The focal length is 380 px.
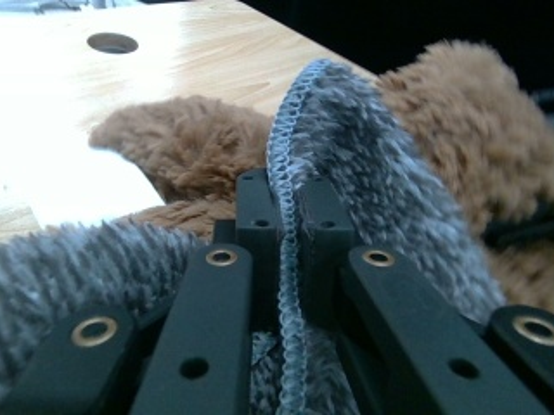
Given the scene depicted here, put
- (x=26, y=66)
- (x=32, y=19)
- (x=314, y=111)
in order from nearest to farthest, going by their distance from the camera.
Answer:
(x=314, y=111) → (x=26, y=66) → (x=32, y=19)

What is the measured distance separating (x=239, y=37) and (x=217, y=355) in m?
0.47

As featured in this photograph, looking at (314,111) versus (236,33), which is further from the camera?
(236,33)

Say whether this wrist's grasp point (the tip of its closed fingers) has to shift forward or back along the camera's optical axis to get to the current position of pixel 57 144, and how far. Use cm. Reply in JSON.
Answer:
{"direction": "forward", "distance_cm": 13.7}

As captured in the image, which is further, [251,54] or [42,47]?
[251,54]

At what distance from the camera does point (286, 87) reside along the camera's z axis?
39.3 cm

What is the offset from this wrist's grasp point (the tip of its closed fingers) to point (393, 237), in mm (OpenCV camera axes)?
(34, 3, 11)

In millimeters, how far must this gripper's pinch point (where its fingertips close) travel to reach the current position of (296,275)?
22

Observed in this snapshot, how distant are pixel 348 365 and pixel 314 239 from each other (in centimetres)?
2.7

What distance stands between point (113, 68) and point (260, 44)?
19.3 centimetres

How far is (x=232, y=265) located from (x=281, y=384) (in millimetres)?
35

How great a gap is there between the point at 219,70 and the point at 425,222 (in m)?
0.32

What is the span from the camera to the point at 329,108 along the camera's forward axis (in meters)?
0.13

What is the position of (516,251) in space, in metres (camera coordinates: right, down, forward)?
(0.106, 0.020, 0.173)

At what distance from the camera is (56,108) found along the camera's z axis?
10.91 inches

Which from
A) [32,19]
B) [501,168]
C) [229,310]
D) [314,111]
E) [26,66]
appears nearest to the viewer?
[229,310]

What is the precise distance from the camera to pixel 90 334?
0.06 metres

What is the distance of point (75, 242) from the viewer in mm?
90

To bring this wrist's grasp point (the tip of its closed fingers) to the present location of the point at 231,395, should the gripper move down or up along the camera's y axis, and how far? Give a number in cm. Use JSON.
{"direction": "down", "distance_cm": 1.7}

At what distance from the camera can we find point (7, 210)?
0.20m

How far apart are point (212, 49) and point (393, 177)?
1.160ft

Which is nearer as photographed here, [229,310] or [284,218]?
[229,310]

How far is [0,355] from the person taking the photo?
0.07 m

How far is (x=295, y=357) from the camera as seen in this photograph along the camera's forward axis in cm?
8.7

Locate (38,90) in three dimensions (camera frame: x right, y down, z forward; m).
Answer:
(-0.191, -0.094, 0.287)

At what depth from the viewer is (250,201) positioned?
95 millimetres

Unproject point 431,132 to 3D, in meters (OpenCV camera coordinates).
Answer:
(0.064, -0.031, 0.160)
